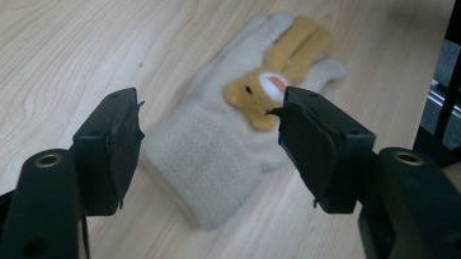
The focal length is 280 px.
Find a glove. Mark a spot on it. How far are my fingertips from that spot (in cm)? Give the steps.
Where the fingertips would meet: pixel (204, 101), depth ≈ 10.8 cm
Glove: pixel (208, 155), depth ≈ 16.9 cm
Ahead = object depth - fingertip depth = 16.9 - 10.8 = 6.1 cm
Right of the fingertips ≈ 0.6 cm
Down from the fingertips ≈ 3.0 cm
Distance = sqrt(ahead^2 + right^2 + down^2) = sqrt(6.1^2 + 0.6^2 + 3.0^2) = 6.8 cm
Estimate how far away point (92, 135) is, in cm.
7.6
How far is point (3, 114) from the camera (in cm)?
20.2
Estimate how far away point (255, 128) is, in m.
0.180
